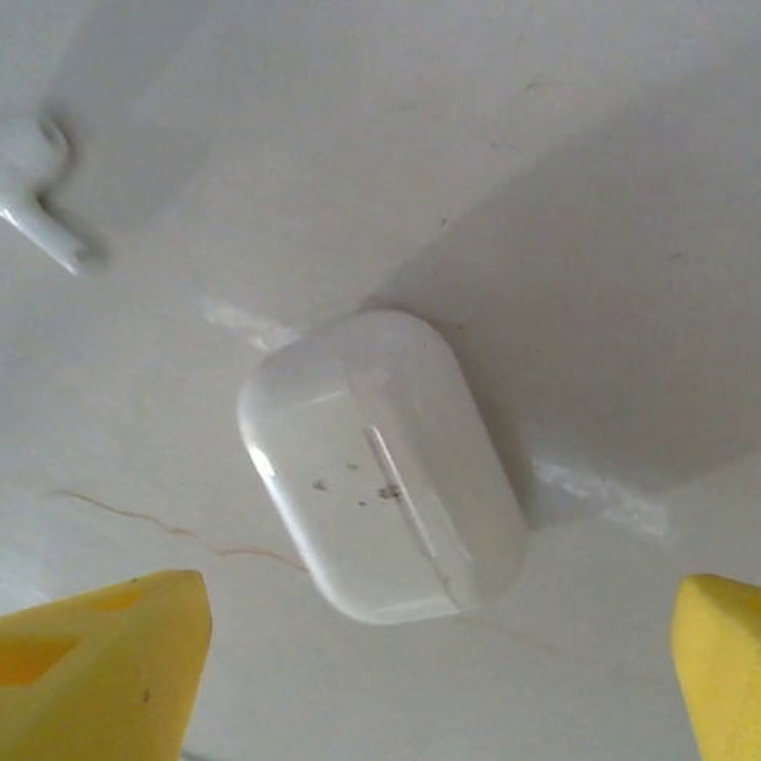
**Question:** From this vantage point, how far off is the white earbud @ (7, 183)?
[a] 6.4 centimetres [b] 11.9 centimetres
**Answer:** b

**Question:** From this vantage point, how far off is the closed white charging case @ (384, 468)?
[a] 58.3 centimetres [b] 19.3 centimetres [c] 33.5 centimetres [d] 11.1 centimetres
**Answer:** d

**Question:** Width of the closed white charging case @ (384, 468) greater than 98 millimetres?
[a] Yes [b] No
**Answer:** b

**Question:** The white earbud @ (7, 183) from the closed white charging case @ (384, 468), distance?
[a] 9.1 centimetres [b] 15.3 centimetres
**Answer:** a

